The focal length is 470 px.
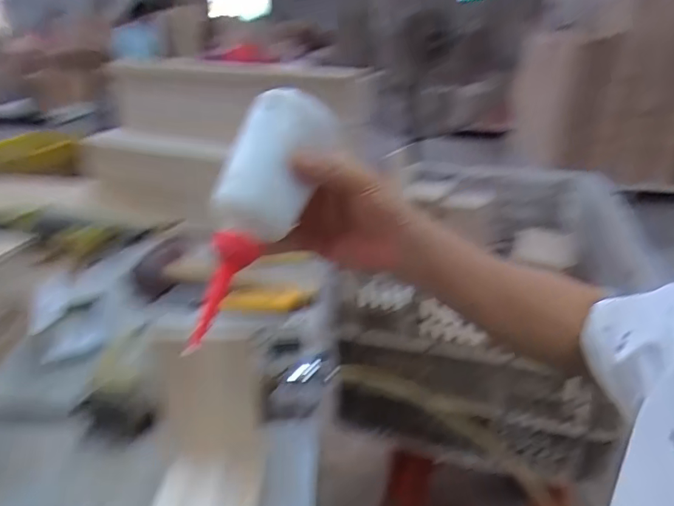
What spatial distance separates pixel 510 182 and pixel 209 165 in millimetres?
640

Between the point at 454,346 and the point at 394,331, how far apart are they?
0.272 ft

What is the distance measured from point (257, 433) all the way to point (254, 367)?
8.2 cm

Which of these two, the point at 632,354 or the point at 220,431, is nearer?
the point at 632,354

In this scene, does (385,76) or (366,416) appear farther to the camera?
(385,76)

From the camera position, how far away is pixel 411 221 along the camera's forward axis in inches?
13.54

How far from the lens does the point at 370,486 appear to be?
1.151 metres

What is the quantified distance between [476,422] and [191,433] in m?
0.394

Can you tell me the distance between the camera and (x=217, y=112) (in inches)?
36.27

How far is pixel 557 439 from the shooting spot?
0.655 metres

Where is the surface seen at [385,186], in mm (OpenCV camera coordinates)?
(33, -46, 327)

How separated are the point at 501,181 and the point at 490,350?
1.759ft

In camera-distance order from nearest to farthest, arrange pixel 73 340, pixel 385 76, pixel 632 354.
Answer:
pixel 632 354
pixel 73 340
pixel 385 76

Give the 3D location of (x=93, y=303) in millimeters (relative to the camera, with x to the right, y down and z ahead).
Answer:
(-349, 73, 674)

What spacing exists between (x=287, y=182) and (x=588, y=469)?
589 millimetres

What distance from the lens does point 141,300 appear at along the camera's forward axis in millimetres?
717

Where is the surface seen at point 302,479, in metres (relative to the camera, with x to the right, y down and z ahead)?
(-0.033, 0.217, 0.451)

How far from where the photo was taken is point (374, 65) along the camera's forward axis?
4.679 ft

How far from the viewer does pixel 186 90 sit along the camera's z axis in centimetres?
88.7

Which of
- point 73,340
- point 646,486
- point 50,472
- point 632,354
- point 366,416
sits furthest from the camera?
point 366,416

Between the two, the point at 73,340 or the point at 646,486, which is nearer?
the point at 646,486

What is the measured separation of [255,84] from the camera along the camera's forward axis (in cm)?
86.0

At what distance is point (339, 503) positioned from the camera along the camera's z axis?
3.683 ft
